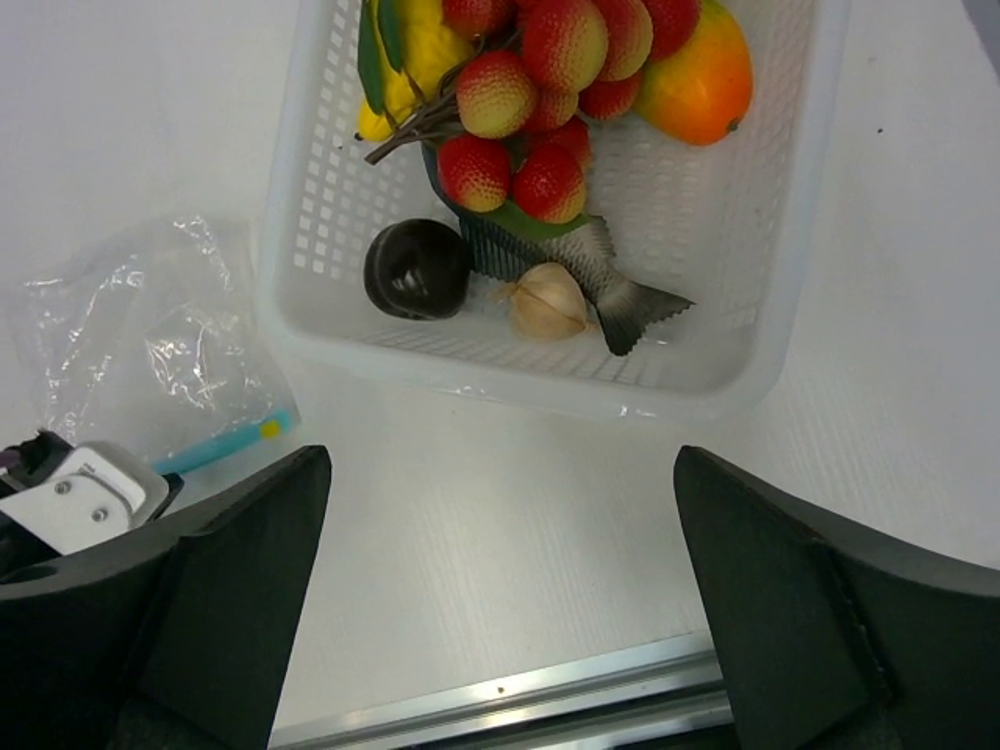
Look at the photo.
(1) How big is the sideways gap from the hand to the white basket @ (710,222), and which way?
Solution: 12.3 centimeters to the right.
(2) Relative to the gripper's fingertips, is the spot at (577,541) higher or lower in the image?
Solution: The spot at (577,541) is lower in the image.
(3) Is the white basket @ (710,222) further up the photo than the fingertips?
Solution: Yes.
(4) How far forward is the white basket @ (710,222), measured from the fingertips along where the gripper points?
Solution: Close to 22.1 centimeters.
